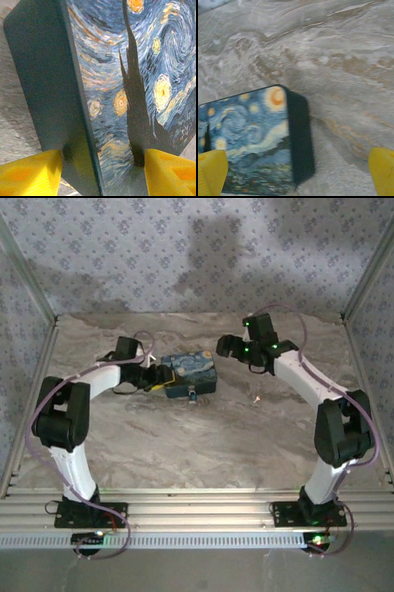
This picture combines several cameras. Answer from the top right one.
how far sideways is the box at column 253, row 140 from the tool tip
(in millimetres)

It comes to 56 mm left.

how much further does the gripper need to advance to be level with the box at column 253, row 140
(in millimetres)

About 95 mm.

